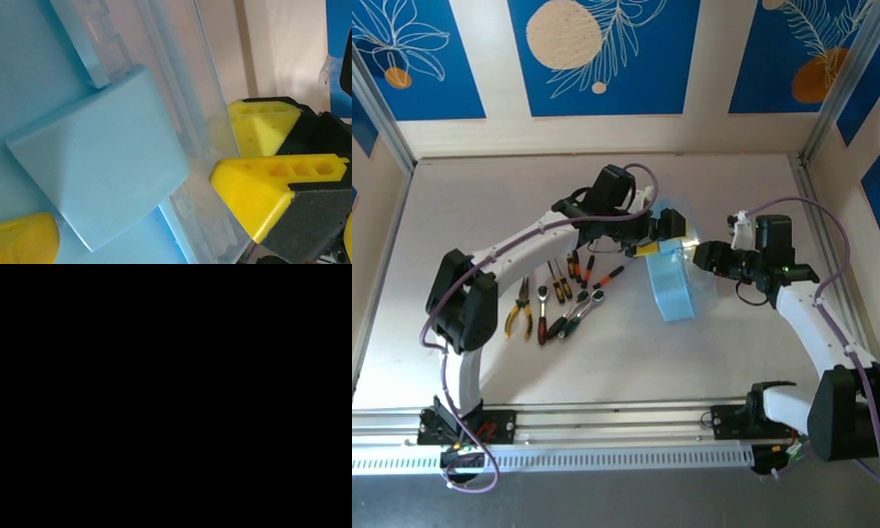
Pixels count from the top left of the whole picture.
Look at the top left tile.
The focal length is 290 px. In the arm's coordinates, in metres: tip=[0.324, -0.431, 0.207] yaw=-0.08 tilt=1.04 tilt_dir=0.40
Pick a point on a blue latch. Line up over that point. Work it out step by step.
Blue latch: at (101, 156)
Where the gripper would land: (144, 212)
Gap right in the image ~ -0.017 m
Gap up in the image ~ 0.024 m
Image right, in the arm's axes = (cos(yaw), sin(yaw)) = (cos(-0.08), sin(-0.08)) = (0.997, -0.080)
Image up, in the arm's axes = (-sin(yaw), cos(yaw)) = (0.080, 0.997)
Move = gap right * image right + gap up * image up = -0.017 * (0.997, -0.080) + 0.024 * (0.080, 0.997) = (-0.015, 0.025) m
Target = tip + move = (0.324, -0.431) + (-0.015, 0.025) = (0.309, -0.406) m
Distance to move = sqrt((-0.015)**2 + 0.025**2) = 0.029 m
Already lined up (within 0.02 m)? 0.029 >= 0.02, so no
